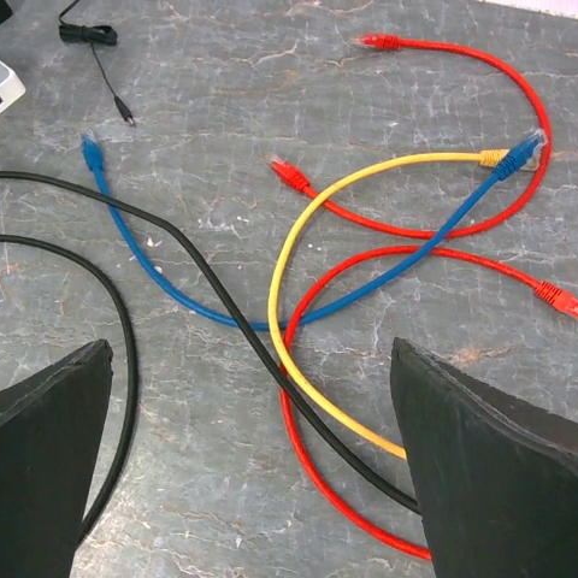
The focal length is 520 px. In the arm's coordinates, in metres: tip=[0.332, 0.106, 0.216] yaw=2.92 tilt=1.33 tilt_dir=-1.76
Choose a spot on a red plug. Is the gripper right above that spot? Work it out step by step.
Red plug: at (548, 292)
Spot straight below the gripper: (285, 453)
Error right in the picture ≈ 0.181 m
Error up in the picture ≈ 0.101 m
Picture right, in the arm's axes = (cos(yaw), sin(yaw)) = (cos(2.92), sin(2.92)) = (-0.976, 0.220)
Picture up, in the arm's axes = (-sin(yaw), cos(yaw)) = (-0.220, -0.976)
Move = error right * picture right + error up * picture up = 0.181 * (-0.976, 0.220) + 0.101 * (-0.220, -0.976) = (-0.199, -0.059) m
Target = tip + move = (0.332, 0.106) + (-0.199, -0.059) = (0.133, 0.047) m
Distance to move = sqrt((-0.199)^2 + (-0.059)^2) = 0.208 m
Lined up (within 0.02 m)? 0.208 >= 0.02, so no
